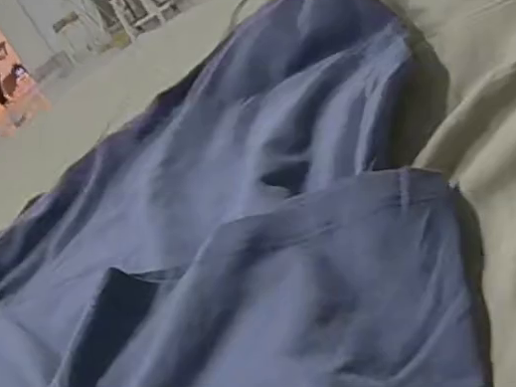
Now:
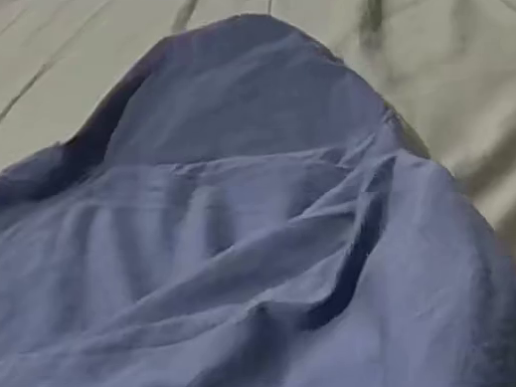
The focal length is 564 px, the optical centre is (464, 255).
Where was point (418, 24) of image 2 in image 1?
out of view
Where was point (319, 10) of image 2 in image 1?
out of view
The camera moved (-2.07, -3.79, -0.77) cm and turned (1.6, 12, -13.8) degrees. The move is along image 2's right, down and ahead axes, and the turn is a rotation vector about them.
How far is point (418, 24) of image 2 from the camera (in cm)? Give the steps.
In image 1: out of view, so can't triangulate
Depth by eye ≈ 45.2 cm
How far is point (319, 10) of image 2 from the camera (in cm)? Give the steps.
In image 1: out of view, so can't triangulate
Depth by eye ≈ 49.3 cm
